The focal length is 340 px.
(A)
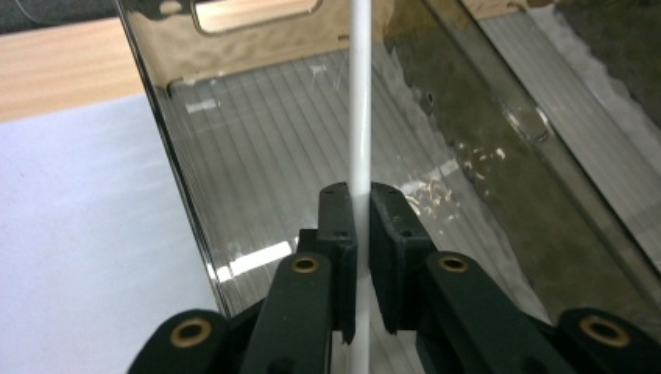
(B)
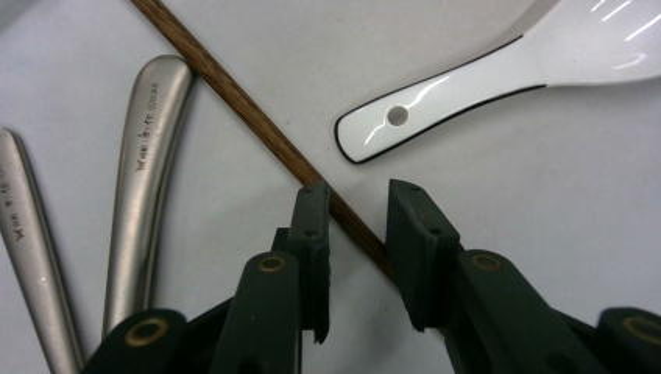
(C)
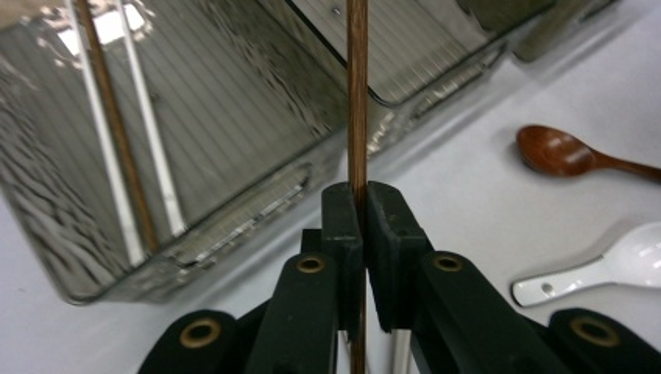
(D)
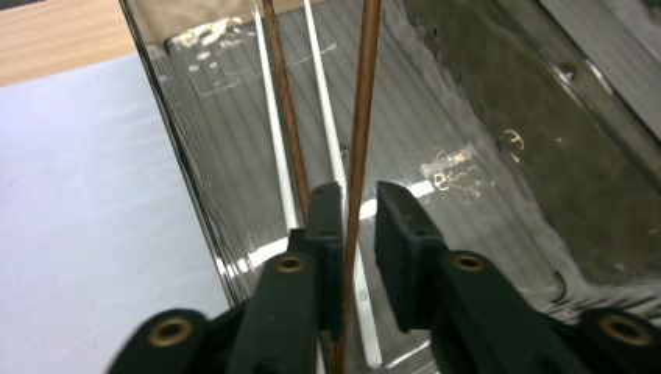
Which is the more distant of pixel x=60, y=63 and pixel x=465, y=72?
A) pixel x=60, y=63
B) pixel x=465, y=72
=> A
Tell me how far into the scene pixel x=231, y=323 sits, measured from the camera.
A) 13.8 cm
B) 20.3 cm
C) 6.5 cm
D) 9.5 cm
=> C
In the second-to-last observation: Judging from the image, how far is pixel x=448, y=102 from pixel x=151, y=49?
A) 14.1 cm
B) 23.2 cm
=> B
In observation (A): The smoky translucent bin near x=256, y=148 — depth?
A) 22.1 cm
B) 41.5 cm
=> A
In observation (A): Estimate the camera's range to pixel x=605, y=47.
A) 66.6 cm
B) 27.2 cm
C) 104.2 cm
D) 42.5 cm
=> B
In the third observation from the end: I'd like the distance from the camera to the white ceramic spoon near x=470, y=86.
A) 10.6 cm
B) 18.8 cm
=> A
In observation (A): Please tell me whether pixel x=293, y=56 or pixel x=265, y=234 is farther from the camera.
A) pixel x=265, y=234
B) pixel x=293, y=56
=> B
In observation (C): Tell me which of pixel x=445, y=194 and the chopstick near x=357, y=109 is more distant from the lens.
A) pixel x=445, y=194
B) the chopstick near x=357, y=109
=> A
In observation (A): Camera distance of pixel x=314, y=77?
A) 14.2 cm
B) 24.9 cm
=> B
